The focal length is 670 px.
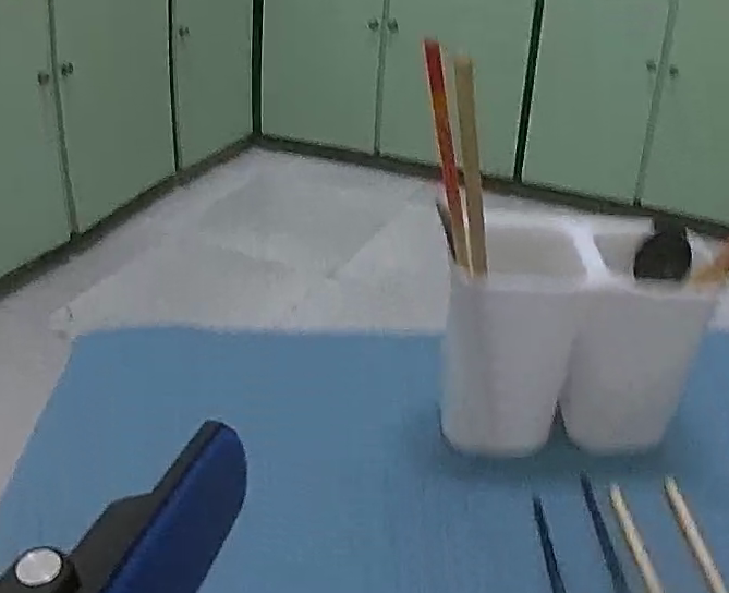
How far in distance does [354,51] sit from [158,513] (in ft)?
6.81

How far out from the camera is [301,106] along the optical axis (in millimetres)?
2193

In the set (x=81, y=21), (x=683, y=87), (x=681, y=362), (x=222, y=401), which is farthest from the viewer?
(x=683, y=87)

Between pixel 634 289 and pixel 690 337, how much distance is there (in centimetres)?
5.1

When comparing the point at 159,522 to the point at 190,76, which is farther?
the point at 190,76

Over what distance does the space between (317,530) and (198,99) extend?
6.042 feet

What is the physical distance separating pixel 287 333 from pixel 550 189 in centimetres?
161.3

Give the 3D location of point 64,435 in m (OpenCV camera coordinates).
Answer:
(-0.195, 0.089, 0.394)

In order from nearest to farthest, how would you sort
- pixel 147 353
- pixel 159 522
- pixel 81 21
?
pixel 159 522 < pixel 147 353 < pixel 81 21

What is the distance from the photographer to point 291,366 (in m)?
0.46

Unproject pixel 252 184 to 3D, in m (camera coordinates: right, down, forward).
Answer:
(-0.357, -0.341, 2.060)

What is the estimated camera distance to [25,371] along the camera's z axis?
48.70 inches

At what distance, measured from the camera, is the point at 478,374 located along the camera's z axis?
1.171 feet

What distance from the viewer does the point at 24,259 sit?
1480mm

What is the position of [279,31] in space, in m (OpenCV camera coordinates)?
(-0.309, -0.863, 2.093)

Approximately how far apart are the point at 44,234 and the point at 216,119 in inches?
30.20

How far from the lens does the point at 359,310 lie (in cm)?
145.5

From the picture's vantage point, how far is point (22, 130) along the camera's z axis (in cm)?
136.5

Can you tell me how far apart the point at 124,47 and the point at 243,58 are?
0.59 meters

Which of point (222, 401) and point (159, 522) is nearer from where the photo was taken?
point (159, 522)

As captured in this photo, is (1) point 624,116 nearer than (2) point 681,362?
No

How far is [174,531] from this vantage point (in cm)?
9.3

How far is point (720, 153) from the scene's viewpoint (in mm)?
1649
